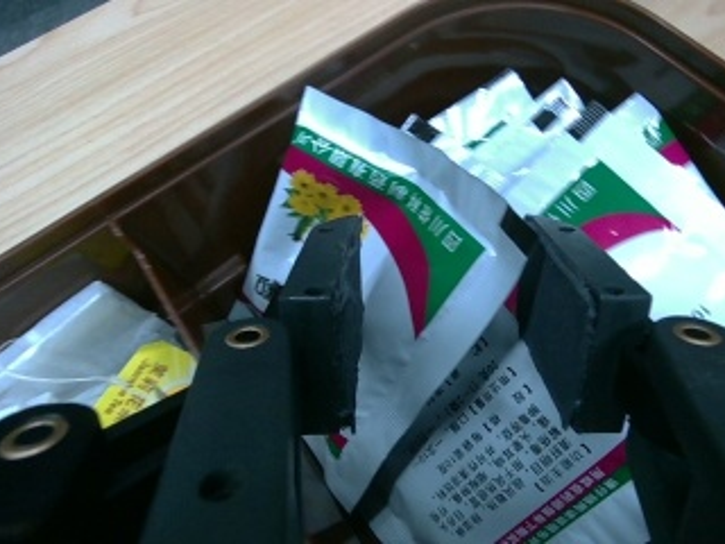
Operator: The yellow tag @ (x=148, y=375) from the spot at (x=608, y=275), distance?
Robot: Best guess: 10.8 centimetres.
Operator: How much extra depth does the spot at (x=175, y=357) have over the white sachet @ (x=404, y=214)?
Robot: Looks like 2.1 centimetres.
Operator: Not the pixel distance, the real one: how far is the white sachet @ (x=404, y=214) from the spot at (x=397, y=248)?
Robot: Roughly 0.8 centimetres.
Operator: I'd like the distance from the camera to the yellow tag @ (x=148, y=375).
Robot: About 12.6 centimetres.
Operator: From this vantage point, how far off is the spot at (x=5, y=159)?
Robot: About 21.0 centimetres from the camera.
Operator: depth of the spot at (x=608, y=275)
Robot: Around 7.3 centimetres.
